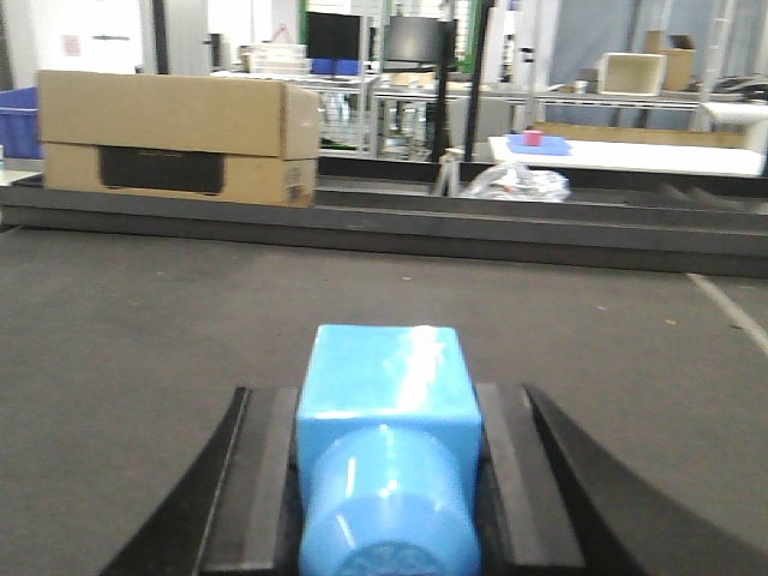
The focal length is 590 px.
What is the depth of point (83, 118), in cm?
107.7
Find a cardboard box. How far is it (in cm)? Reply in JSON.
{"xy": [169, 137], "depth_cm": 106.7}
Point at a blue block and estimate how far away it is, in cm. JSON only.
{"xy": [387, 361], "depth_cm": 11.2}
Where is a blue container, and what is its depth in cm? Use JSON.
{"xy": [18, 120], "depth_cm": 168.7}
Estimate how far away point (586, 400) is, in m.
0.66
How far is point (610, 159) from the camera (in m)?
2.16
